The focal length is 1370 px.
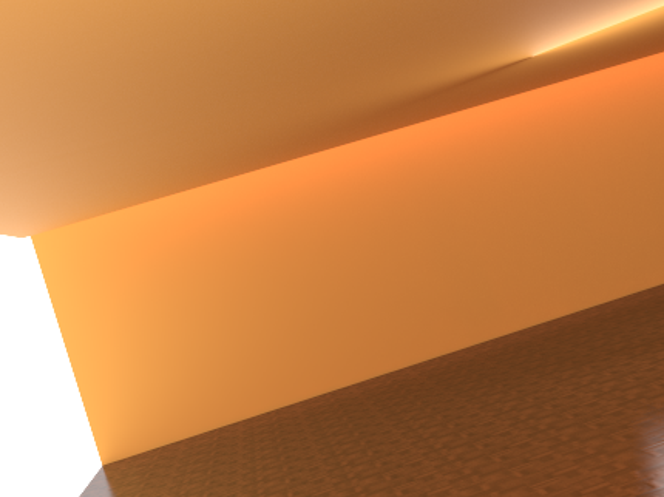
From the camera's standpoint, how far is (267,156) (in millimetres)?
9018

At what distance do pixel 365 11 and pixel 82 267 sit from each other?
619cm

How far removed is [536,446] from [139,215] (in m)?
5.36

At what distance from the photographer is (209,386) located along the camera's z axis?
10286 mm

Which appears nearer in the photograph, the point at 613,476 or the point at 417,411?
the point at 613,476

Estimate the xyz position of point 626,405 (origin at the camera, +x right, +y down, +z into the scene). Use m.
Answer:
(1.26, 0.68, 5.80)

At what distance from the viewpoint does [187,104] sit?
5412 millimetres

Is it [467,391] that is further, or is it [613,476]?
[467,391]

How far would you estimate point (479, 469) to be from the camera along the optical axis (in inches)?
214

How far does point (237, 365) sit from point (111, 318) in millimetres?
964

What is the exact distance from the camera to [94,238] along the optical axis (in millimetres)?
10256

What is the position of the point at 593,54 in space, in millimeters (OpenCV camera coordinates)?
(1658, -1232, 8566)

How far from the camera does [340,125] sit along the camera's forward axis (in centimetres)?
832

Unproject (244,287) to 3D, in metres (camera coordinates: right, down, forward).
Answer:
(-0.64, 0.29, 10.32)

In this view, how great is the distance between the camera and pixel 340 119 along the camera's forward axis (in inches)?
312

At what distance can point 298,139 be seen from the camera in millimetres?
8433

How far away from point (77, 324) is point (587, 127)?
4.10 meters

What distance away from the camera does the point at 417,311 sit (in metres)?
10.4

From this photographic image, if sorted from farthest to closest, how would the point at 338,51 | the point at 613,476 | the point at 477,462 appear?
the point at 477,462
the point at 338,51
the point at 613,476

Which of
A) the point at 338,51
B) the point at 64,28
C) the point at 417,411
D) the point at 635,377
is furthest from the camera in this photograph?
the point at 417,411

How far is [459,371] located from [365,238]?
173cm

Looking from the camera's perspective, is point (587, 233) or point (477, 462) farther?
point (587, 233)

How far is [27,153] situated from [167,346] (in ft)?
16.1
